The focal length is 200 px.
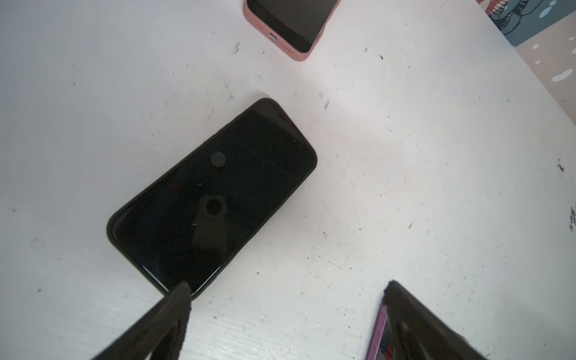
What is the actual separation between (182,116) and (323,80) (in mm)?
141

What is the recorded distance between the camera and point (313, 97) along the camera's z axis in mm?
205

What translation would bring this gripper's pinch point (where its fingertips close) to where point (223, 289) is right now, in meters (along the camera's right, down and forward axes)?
(-0.046, 0.029, 0.058)

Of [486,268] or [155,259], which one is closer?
[155,259]

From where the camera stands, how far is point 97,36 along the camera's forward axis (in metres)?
0.14

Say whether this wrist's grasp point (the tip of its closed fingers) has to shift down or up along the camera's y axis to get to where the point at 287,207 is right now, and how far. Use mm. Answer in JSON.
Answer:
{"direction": "up", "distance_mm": 25}

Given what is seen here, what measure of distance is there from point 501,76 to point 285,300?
0.50m

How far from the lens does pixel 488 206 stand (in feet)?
0.95

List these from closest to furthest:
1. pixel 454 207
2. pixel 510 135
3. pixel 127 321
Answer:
pixel 127 321 < pixel 454 207 < pixel 510 135

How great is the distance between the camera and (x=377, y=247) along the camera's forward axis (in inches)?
8.23

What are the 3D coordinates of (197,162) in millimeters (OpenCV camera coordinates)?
(-65, -9, 149)

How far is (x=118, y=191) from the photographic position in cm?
13.5

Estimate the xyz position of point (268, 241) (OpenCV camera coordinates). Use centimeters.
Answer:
(-1.5, 5.1, 16.9)

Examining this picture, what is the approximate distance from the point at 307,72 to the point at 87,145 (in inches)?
7.37

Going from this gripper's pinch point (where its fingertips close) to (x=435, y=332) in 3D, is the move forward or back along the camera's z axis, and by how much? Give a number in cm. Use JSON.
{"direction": "back", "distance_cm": 2.9}

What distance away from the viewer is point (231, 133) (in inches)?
6.41

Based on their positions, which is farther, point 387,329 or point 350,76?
point 350,76

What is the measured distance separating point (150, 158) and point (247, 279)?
0.364 ft

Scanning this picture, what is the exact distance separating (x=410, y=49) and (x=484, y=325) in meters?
0.34

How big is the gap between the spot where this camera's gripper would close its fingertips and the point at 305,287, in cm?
9.2

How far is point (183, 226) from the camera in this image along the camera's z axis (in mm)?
140

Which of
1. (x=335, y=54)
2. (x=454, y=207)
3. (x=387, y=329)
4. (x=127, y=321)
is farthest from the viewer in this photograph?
(x=454, y=207)

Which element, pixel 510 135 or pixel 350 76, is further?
pixel 510 135

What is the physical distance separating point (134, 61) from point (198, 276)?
154mm

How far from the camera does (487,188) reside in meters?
0.30

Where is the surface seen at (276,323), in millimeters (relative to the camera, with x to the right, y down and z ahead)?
(-8, 111, 162)

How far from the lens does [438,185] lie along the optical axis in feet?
0.84
